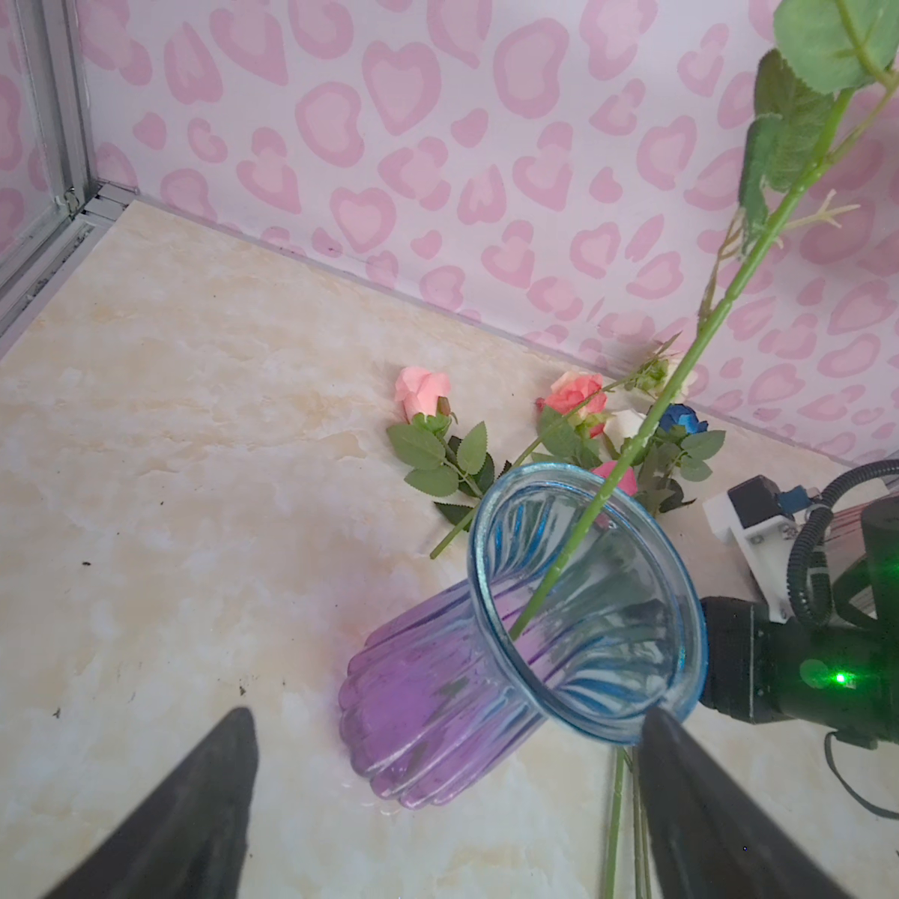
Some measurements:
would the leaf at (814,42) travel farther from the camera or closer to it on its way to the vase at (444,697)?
farther
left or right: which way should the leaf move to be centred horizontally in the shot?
left
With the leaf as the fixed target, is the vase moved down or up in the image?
up
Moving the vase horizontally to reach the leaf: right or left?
right
